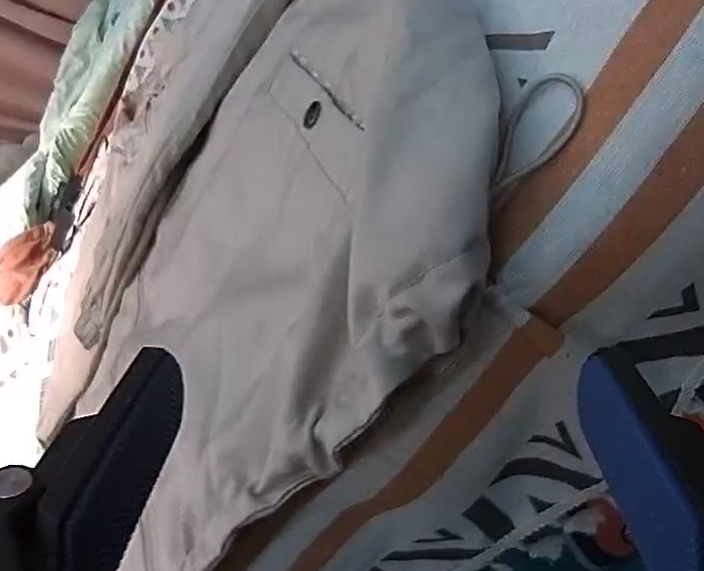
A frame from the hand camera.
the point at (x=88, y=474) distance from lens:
0.08 metres.
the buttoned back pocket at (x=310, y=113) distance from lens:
0.29 metres.
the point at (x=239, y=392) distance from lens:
0.26 metres.
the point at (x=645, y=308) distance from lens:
0.19 metres.
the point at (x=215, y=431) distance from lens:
0.26 metres.
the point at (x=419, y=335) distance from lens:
0.17 metres.
